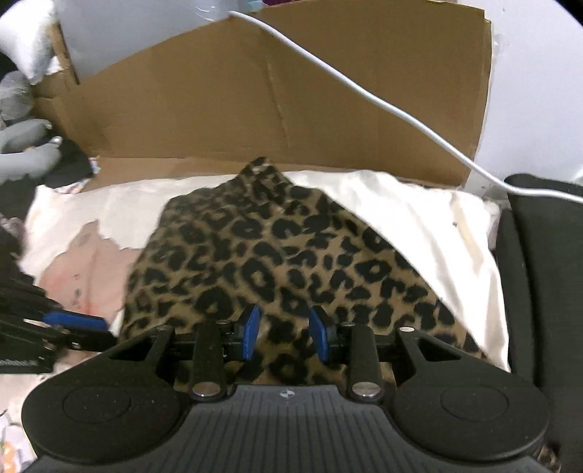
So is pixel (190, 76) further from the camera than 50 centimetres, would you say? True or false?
False

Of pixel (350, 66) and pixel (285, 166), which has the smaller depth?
Looks like pixel (350, 66).

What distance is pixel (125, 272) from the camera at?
24.7 centimetres, roughly.

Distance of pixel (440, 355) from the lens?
It's roughly 7.2 centimetres from the lens.

